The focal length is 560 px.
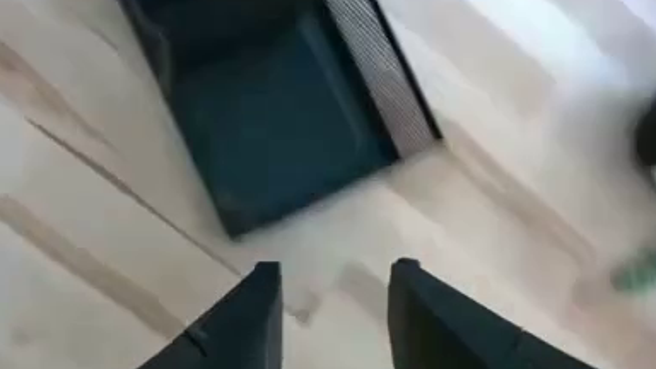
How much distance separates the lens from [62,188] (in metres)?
0.259

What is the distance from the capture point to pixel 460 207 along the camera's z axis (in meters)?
0.330

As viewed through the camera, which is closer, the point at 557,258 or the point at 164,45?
the point at 164,45

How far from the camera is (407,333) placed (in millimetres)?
93

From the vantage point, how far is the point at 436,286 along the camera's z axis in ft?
0.310

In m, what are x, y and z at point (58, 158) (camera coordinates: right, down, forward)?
(-0.130, -0.013, 0.261)

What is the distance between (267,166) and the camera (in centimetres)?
29.2

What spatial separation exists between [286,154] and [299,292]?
73mm

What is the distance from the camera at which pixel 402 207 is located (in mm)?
317

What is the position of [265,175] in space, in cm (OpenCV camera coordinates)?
(-3.3, -0.5, 29.1)

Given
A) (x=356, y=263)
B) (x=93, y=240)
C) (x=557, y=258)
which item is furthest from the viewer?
(x=557, y=258)

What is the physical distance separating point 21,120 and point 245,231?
120mm

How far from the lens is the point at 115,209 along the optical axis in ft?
0.872

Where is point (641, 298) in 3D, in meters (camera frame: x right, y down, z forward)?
(0.199, 0.073, 0.364)

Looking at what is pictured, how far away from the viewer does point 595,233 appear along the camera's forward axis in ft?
1.183

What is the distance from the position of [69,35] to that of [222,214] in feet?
0.388

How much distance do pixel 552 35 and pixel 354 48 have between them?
0.465 ft

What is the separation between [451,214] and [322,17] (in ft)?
0.440

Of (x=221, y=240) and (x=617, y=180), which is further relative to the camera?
(x=617, y=180)

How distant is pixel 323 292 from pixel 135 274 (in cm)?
9.7

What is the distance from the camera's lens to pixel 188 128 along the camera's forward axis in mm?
280

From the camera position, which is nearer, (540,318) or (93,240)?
(93,240)

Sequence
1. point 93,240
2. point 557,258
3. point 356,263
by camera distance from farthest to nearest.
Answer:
point 557,258, point 356,263, point 93,240
